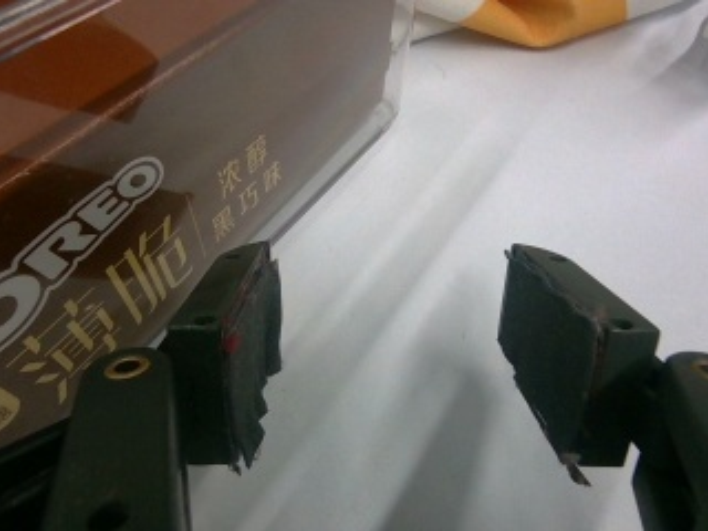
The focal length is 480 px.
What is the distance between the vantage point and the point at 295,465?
101 mm

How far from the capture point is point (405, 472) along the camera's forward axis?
0.334 feet

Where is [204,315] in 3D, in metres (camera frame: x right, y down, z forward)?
(-0.022, 0.007, 0.069)

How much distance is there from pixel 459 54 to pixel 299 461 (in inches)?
6.24

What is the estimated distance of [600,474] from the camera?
103mm

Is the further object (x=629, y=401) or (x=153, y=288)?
(x=153, y=288)

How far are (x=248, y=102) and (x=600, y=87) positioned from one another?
14.6cm

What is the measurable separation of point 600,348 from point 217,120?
2.96 inches

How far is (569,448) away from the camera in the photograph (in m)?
0.07

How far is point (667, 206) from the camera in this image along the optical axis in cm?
15.0

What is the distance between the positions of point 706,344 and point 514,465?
0.06 meters

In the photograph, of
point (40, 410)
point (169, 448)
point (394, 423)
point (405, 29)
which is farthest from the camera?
point (405, 29)

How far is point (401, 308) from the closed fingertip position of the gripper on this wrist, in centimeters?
1.6

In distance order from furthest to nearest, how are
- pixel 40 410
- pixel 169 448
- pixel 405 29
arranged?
1. pixel 405 29
2. pixel 40 410
3. pixel 169 448

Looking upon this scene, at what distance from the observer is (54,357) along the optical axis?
0.271 ft

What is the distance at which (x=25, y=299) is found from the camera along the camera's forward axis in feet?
0.24

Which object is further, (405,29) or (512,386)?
(405,29)

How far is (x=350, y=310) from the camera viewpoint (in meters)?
0.12

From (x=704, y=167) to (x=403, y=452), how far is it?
0.14 meters

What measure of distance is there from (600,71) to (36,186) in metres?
0.20

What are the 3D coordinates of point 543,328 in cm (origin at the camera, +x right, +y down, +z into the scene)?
(3.1, 1.0, 7.9)

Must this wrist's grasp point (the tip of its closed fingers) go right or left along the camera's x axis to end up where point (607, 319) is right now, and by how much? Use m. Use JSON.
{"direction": "right", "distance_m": 0.027}

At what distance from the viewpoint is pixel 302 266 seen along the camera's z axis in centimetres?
12.9

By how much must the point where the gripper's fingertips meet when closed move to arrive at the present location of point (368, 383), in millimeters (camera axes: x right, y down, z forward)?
(-4, 25, 0)

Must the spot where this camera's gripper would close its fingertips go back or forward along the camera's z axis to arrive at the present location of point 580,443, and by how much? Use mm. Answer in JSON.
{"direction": "back", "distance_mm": 40}

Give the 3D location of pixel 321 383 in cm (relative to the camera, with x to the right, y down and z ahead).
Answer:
(-0.8, 2.7, 11.1)

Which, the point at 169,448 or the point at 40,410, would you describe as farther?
the point at 40,410
